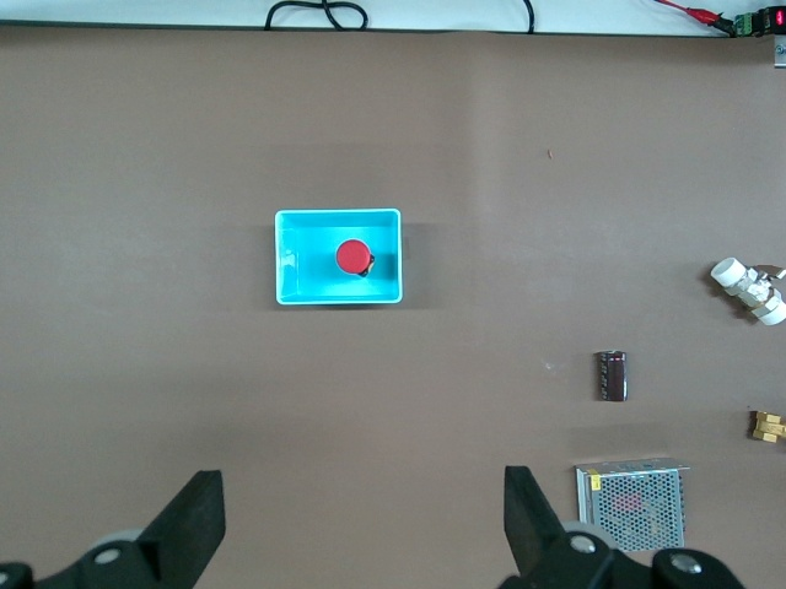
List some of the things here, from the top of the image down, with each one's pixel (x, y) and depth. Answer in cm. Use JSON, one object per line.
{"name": "blue plastic tray", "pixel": [306, 241], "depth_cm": 61.8}
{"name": "red push button", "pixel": [354, 257], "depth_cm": 54.5}
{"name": "black cylindrical capacitor", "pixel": [613, 379], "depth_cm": 60.9}
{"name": "metal power supply", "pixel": [640, 503], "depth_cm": 60.6}

